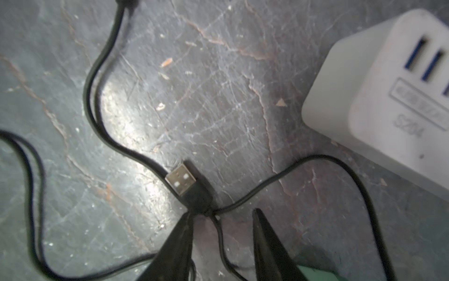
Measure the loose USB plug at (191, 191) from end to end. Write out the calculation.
Actual span: about 3.2 cm
Opposite edges: (174, 169), (207, 211)
Span in pixels = sqrt((207 - 174)^2 + (211 - 169)^2) = 53 px
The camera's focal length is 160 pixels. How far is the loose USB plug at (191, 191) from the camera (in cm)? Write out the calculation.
Distance from the camera = focal length * actual span / span in pixels = 160 * 3.2 / 53 = 9.7 cm
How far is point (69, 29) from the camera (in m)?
0.075
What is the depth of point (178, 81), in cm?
8.3
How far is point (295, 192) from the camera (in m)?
0.102
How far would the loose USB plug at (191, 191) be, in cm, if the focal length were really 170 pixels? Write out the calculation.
Distance from the camera = focal length * actual span / span in pixels = 170 * 3.2 / 53 = 10.3 cm
